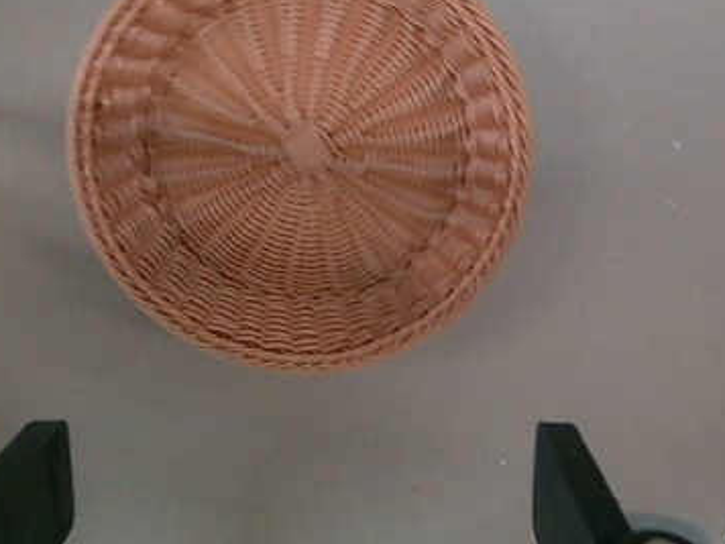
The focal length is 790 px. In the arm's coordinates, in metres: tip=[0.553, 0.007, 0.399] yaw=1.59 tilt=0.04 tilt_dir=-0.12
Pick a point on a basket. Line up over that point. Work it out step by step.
Basket: pixel (302, 119)
Spot straight below the gripper: (350, 144)
Offset right in the picture ≈ -0.033 m
Offset up in the picture ≈ 0.018 m
Picture right, in the arm's axes = (cos(yaw), sin(yaw)) = (cos(1.59), sin(1.59)) = (-0.019, 1.000)
Picture up, in the arm's axes = (-sin(yaw), cos(yaw)) = (-1.000, -0.019)
Move = offset right · picture right + offset up · picture up = -0.033 · (-0.019, 1.000) + 0.018 · (-1.000, -0.019) = (-0.017, -0.033) m
Target = tip + move = (0.553, 0.007) + (-0.017, -0.033) = (0.536, -0.026) m
Distance to move = √((-0.017)² + (-0.033)²) = 0.037 m
Lined up to begin with (within 0.02 m)? 0.037 ≥ 0.02, so no
